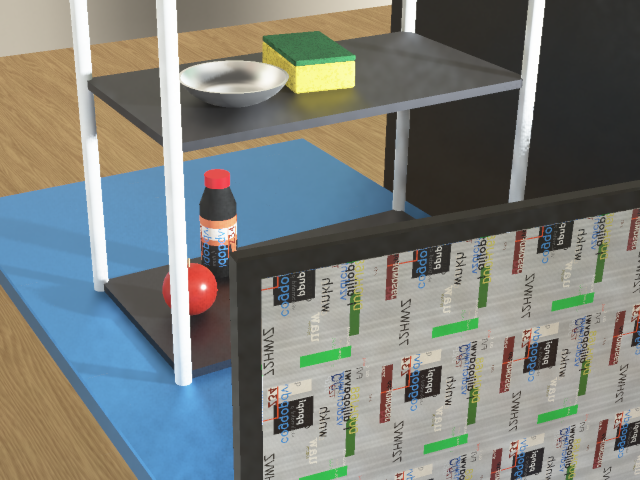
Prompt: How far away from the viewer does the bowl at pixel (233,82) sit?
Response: 115 centimetres

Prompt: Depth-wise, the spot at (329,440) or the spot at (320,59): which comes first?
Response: the spot at (329,440)

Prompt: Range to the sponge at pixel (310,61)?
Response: 113 centimetres

